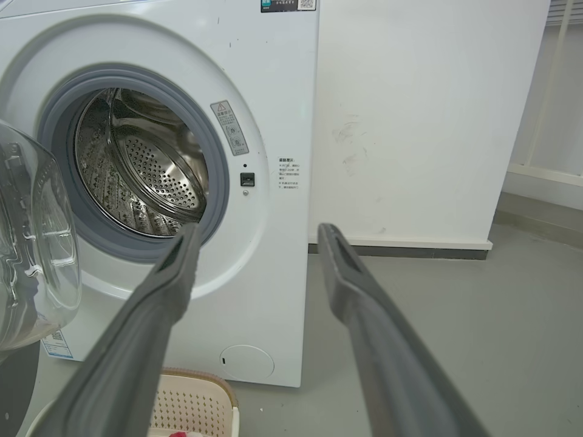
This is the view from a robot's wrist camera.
Query: Which lies at the greater depth: the spot at pixel (3, 53) or the spot at pixel (421, 98)?
Result: The spot at pixel (421, 98).
Query: Which lies at the greater depth: the spot at pixel (169, 31) or the spot at pixel (224, 354)?
Result: The spot at pixel (224, 354).
Query: Which lies at the greater depth: the spot at pixel (546, 317) or the spot at pixel (198, 135)?
Result: The spot at pixel (546, 317).
Query: Distance of the spot at pixel (5, 287) from the lens? Answer in inches. No need to be exact. Write numbers in words.
Result: Nine inches.
